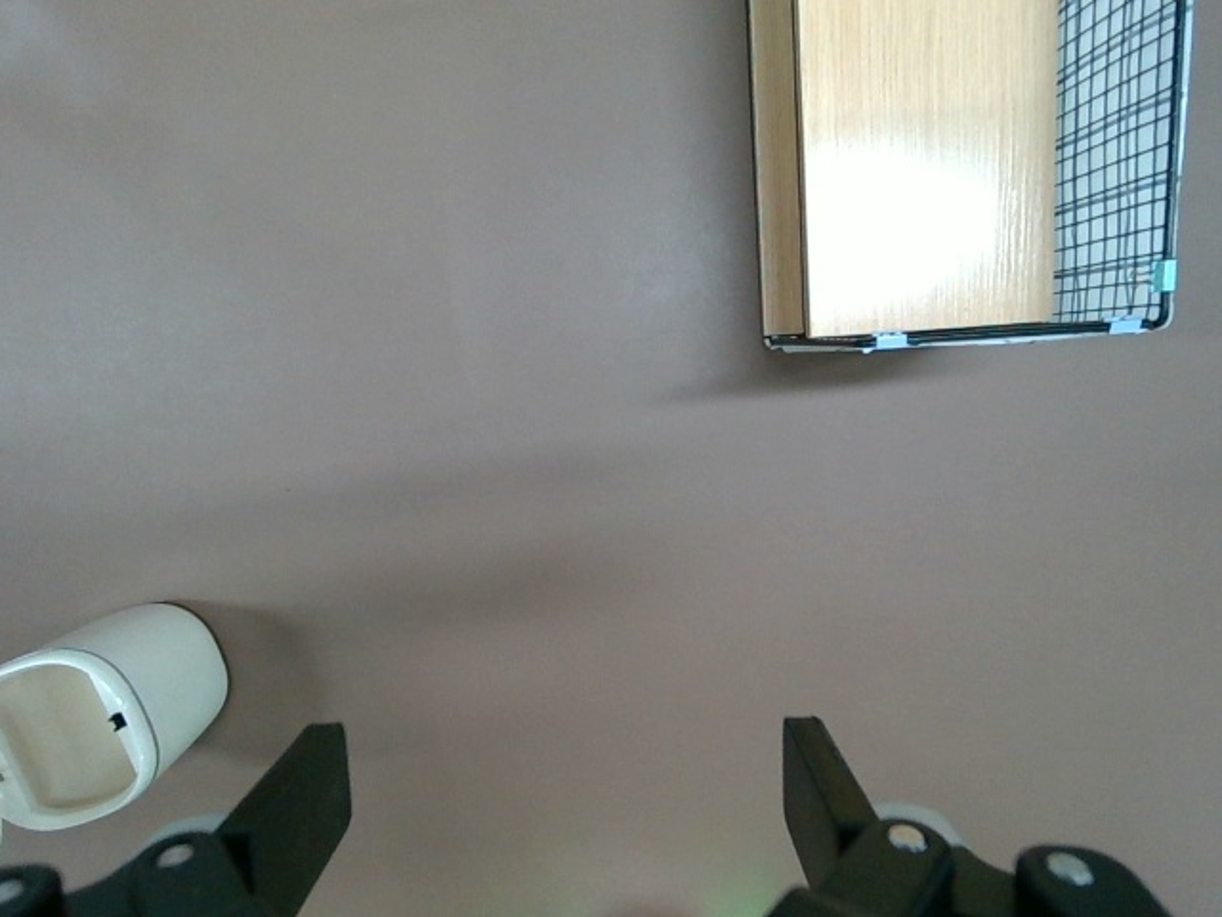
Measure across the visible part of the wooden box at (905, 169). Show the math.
Physical span ≈ 21.4 cm
Edge pixels: (757, 169), (1054, 169)
Span in the image = 1054 − 757 = 297 px
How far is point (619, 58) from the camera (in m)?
0.58
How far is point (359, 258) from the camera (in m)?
0.61
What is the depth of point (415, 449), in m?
0.63
